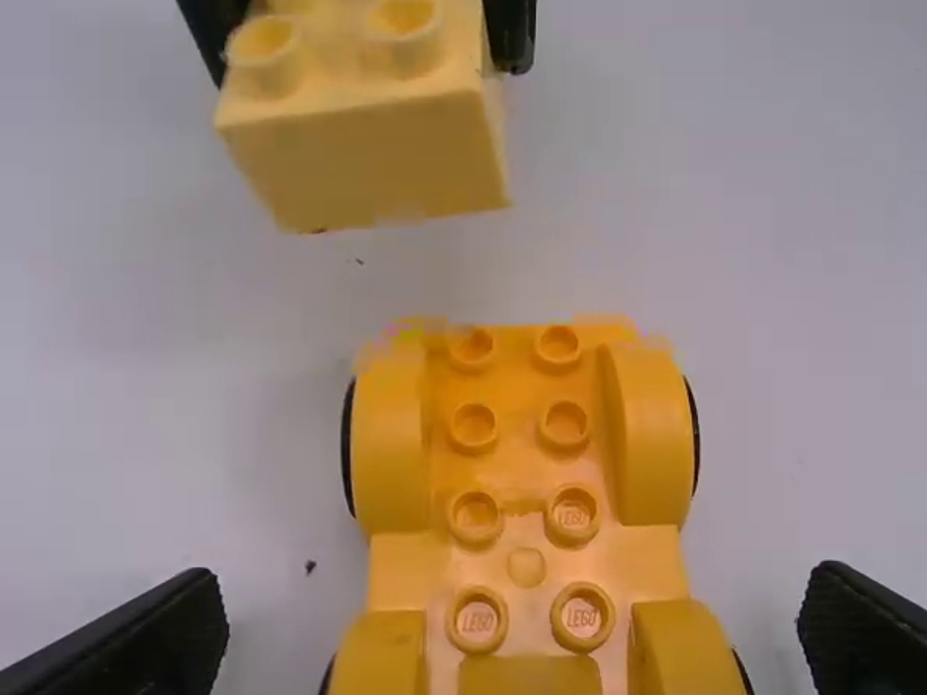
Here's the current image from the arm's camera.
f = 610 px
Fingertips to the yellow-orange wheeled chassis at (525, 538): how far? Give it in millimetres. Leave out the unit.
10
